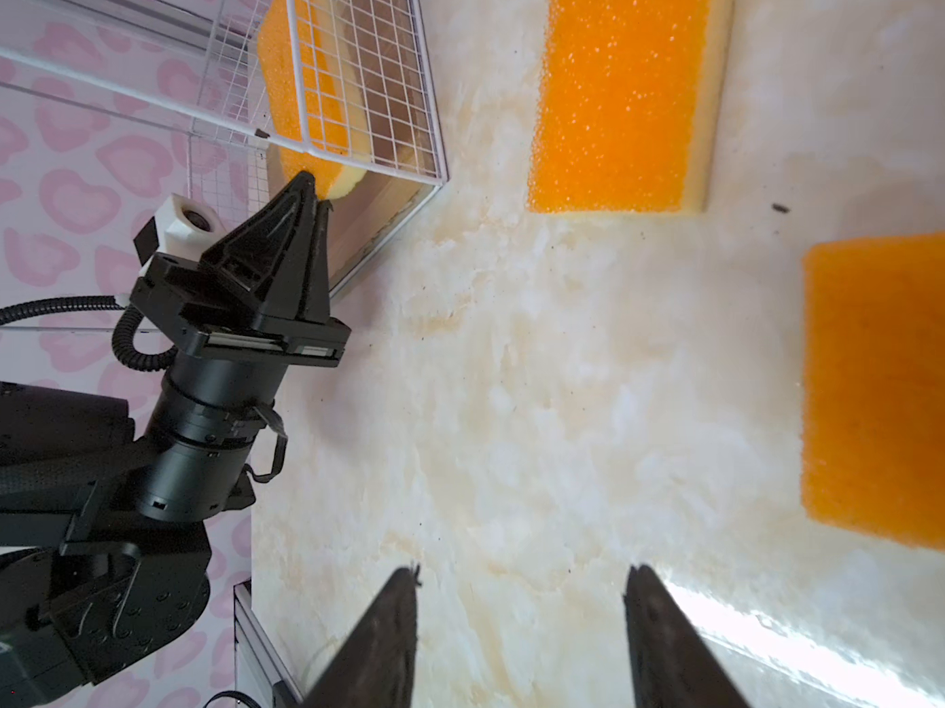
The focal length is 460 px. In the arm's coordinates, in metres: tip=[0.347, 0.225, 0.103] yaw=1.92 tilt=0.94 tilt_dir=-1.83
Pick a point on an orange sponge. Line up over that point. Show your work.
Orange sponge: at (333, 94)
Where the gripper would land: (716, 490)
Offset right in the picture ~ -0.170 m
Offset up in the picture ~ 0.169 m
Picture right, in the arm's axes = (cos(yaw), sin(yaw)) = (cos(1.92), sin(1.92)) = (-0.342, 0.940)
Picture up, in the arm's axes = (-sin(yaw), cos(yaw)) = (-0.940, -0.342)
Move = offset right * picture right + offset up * picture up = -0.170 * (-0.342, 0.940) + 0.169 * (-0.940, -0.342) = (-0.101, -0.218) m
Target = tip + move = (0.347, 0.225) + (-0.101, -0.218) = (0.246, 0.007) m
Distance to move = sqrt((-0.101)**2 + (-0.218)**2) = 0.240 m
Lined up already (within 0.02 m)? 0.240 >= 0.02, so no
